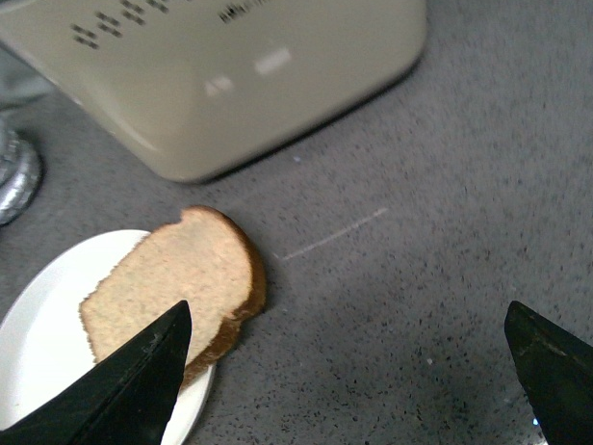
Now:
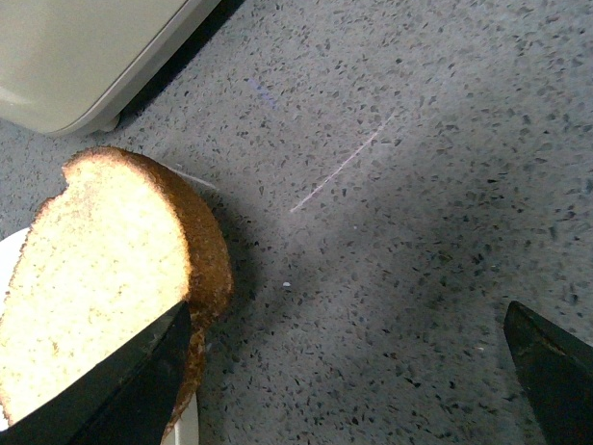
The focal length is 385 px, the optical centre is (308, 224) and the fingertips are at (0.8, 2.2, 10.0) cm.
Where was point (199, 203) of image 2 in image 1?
[258, 256]
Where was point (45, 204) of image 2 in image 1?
[163, 225]
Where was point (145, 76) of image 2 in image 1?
[234, 164]
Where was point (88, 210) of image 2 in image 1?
[190, 238]
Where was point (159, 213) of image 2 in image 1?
[237, 256]
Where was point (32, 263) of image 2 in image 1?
[140, 255]
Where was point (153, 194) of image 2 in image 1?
[237, 245]
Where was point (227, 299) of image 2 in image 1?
[259, 309]
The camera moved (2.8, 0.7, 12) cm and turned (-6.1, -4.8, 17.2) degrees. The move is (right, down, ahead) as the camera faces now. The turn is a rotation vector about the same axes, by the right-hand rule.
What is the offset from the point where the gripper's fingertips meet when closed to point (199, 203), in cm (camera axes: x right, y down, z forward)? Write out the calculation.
Same point in image 1: (258, 256)
Lens distortion: small
Corrected for the turn = (258, 256) rotated by (6.1, 4.8, -17.2) degrees = (296, 224)
Parallax in x = 296 - 199 = 97 px
Pixels from centre = 296 - 308 = -12 px
Depth = (focal length · move right - pixels from centre · move ahead) / parallax = (385 · 2.8 - (-12) · 12) / 97 = (1078 - (-144)) / 97 = 1222 / 97 = 12.6 cm
Right of the camera = (x - centre x) · depth / focal length = (199 - 308) · 12.6 / 385 = -3.6 cm
Down from the camera = (y - centre y) · depth / focal length = (203 - 224) · 12.6 / 385 = -0.7 cm
Offset = (right, down, depth) - fingertips = (-3.6, -0.7, 12.6) - (0.8, 2.2, 10.0) = (-4.4, -2.9, 2.6) cm
If I closed now, would that point be between the fingertips? no
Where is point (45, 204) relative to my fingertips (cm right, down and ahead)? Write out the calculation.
Same point in image 1: (163, 225)
Lens distortion: small
Corrected for the turn = (163, 225) rotated by (6.1, 4.8, -17.2) degrees = (199, 222)
Parallax in x = 199 - 45 = 154 px
Pixels from centre = 199 - 308 = -109 px
Depth = (focal length · move right - pixels from centre · move ahead) / parallax = (385 · 2.8 - (-109) · 12) / 154 = (1078 - (-1308)) / 154 = 2386 / 154 = 15.5 cm
Right of the camera = (x - centre x) · depth / focal length = (45 - 308) · 15.5 / 385 = -10.6 cm
Down from the camera = (y - centre y) · depth / focal length = (204 - 224) · 15.5 / 385 = -0.8 cm
Offset = (right, down, depth) - fingertips = (-10.6, -0.8, 15.5) - (0.8, 2.2, 10.0) = (-11.4, -3.0, 5.5) cm
If I closed now, would that point be between the fingertips? no
